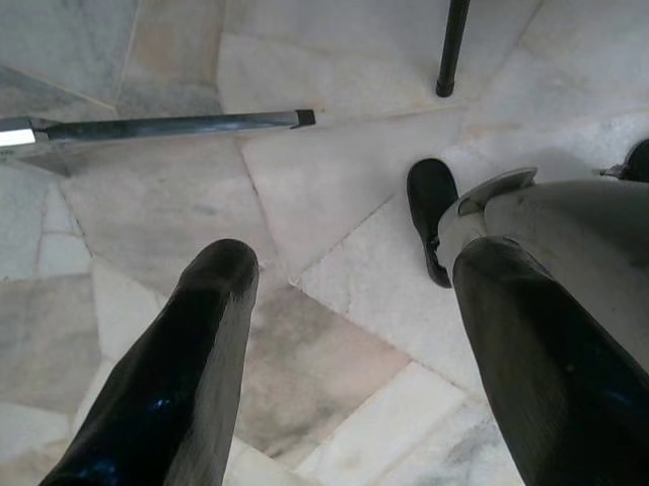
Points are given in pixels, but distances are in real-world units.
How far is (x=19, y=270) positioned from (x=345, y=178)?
1.791ft

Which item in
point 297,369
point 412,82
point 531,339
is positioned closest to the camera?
point 531,339

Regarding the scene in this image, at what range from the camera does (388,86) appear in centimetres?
54.8

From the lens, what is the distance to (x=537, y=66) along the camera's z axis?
1.734 ft

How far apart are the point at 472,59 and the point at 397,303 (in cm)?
35.3

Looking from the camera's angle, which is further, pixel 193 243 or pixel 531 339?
pixel 193 243

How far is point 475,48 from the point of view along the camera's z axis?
530 millimetres

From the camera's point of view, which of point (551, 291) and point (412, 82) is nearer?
point (551, 291)

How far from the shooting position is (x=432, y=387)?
62.1 cm

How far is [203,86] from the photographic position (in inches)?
22.29

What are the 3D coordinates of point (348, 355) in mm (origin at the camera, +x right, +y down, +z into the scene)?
(34, 169, 624)

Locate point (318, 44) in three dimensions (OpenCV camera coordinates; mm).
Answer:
(-10, -275, 545)

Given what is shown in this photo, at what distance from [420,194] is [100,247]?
0.490 metres

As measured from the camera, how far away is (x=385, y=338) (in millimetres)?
613

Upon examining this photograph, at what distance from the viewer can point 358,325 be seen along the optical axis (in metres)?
0.614

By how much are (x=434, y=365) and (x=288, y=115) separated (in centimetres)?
42.0

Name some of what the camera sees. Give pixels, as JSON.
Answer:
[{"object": "metal bar", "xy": [173, 126]}]

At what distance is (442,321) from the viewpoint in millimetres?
600
